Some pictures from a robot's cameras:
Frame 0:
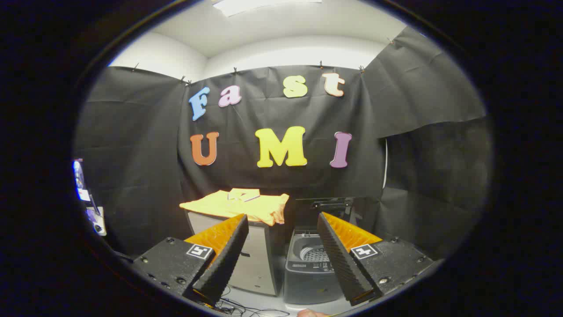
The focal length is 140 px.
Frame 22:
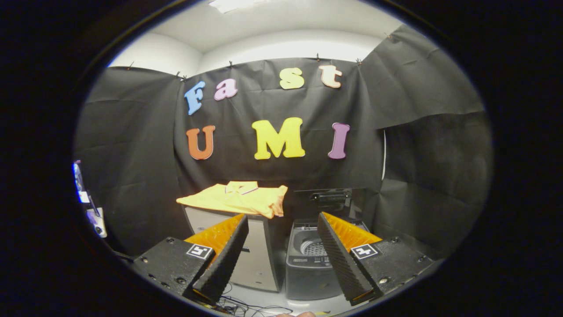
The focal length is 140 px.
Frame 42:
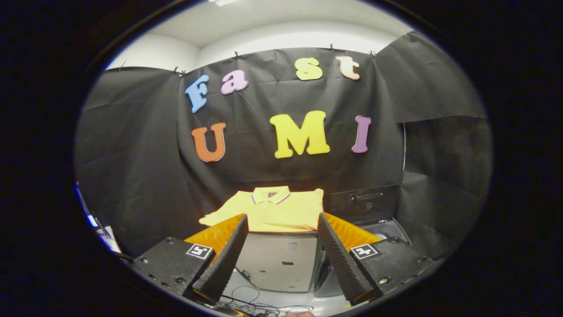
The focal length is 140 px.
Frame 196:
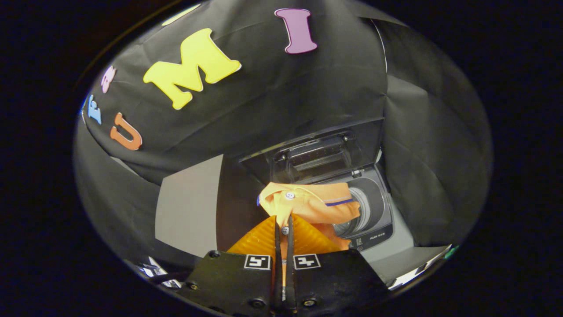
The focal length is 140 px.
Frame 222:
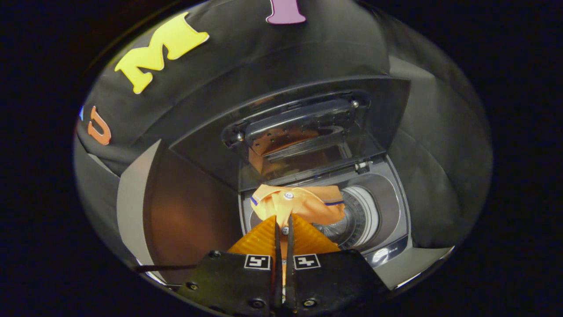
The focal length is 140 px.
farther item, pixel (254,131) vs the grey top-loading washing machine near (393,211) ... the grey top-loading washing machine near (393,211)
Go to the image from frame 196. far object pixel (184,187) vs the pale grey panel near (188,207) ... pixel (184,187)
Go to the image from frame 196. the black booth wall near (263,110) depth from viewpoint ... 58.7 centimetres
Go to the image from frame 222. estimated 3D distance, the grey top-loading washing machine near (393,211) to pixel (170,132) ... 82.5 centimetres
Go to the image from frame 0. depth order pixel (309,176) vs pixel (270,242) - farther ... pixel (309,176)
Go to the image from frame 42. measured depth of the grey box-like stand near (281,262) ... 28.7 centimetres
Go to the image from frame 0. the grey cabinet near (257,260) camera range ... 41.1 centimetres
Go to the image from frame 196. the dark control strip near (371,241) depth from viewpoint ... 28.7 centimetres
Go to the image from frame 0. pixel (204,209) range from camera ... 42.8 centimetres
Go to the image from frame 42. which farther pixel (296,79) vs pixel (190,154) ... pixel (190,154)
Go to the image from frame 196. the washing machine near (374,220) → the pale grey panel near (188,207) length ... 51.9 centimetres
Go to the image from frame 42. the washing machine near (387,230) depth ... 47.1 centimetres
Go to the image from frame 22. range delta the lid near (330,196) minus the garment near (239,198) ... 8.9 centimetres
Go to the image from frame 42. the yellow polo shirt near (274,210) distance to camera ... 43.5 centimetres
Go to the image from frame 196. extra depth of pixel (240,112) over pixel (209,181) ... 26.7 centimetres
